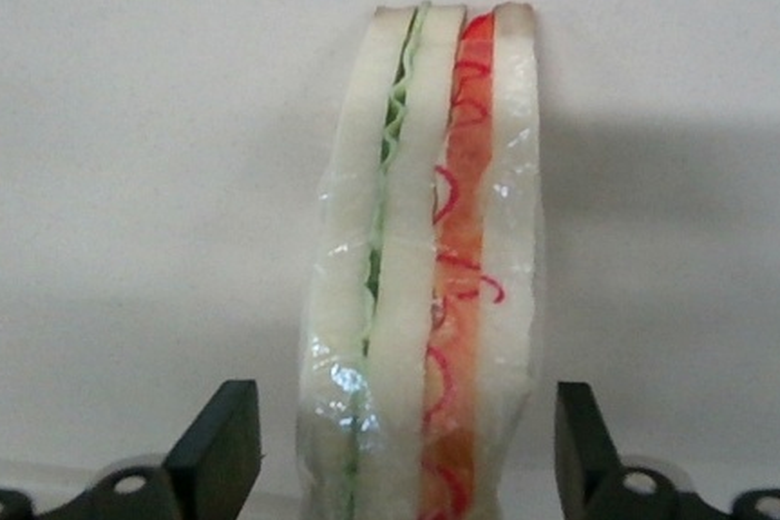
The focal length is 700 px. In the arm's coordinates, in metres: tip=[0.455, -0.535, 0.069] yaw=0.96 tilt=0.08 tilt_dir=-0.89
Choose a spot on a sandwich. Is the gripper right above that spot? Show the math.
Sandwich: at (422, 317)
Where the gripper would land: (410, 406)
Error right in the image ≈ 0.005 m
Error up in the image ≈ 0.029 m
Image right, in the arm's axes = (cos(yaw), sin(yaw)) = (cos(0.96), sin(0.96)) = (0.574, 0.819)
Image up, in the arm's axes = (-sin(yaw), cos(yaw)) = (-0.819, 0.574)
Move = error right × image right + error up × image up = 0.005 × (0.574, 0.819) + 0.029 × (-0.819, 0.574) = (-0.021, 0.021) m
Target = tip + move = (0.455, -0.535) + (-0.021, 0.021) = (0.434, -0.514) m
Length of the move = √((-0.021)² + 0.021²) = 0.030 m
Lined up (within 0.02 m)? 0.030 ≥ 0.02, so no
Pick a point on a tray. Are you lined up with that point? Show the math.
Tray: at (96, 100)
Where the gripper would land: (410, 406)
Error right in the image ≈ -0.099 m
Error up in the image ≈ 0.064 m
Image right, in the arm's axes = (cos(yaw), sin(yaw)) = (cos(0.96), sin(0.96)) = (0.574, 0.819)
Image up, in the arm's axes = (-sin(yaw), cos(yaw)) = (-0.819, 0.574)
Move = error right × image right + error up × image up = -0.099 × (0.574, 0.819) + 0.064 × (-0.819, 0.574) = (-0.109, -0.044) m
Target = tip + move = (0.455, -0.535) + (-0.109, -0.044) = (0.346, -0.579) m
Length of the move = √((-0.109)² + (-0.044)²) = 0.118 m
Lined up (within 0.02 m)? 0.118 ≥ 0.02, so no
